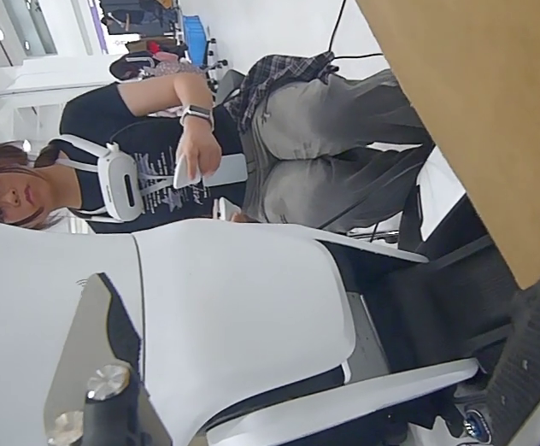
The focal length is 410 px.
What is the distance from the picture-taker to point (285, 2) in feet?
8.187

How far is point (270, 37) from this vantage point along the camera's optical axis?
9.477ft

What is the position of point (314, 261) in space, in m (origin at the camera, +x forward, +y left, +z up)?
(0.411, -0.042, -0.040)

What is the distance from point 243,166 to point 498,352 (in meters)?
0.792

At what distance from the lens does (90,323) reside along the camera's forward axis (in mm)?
102

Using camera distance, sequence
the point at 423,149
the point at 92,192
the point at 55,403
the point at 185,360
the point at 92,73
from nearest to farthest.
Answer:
the point at 55,403
the point at 185,360
the point at 423,149
the point at 92,192
the point at 92,73

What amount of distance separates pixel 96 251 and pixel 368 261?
409mm

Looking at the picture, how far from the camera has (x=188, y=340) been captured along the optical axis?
1.078 feet

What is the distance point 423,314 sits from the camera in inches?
25.69

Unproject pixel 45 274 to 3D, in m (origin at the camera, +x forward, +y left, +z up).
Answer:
(0.331, 0.172, -0.040)

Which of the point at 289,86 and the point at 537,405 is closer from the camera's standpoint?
the point at 537,405

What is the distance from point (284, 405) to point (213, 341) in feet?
0.341

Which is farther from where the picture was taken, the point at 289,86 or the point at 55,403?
the point at 289,86

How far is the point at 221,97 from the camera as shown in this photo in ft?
4.011

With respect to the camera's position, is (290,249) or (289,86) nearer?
(290,249)

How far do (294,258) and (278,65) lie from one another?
0.780m

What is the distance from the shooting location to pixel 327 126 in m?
0.885

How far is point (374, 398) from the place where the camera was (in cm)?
41.6

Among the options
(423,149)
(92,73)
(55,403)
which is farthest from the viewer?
(92,73)

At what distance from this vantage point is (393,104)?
0.796 m

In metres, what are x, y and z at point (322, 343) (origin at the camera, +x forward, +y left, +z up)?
(0.367, -0.045, -0.112)

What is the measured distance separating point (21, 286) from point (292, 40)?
8.140 ft

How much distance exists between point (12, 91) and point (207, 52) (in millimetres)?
2494
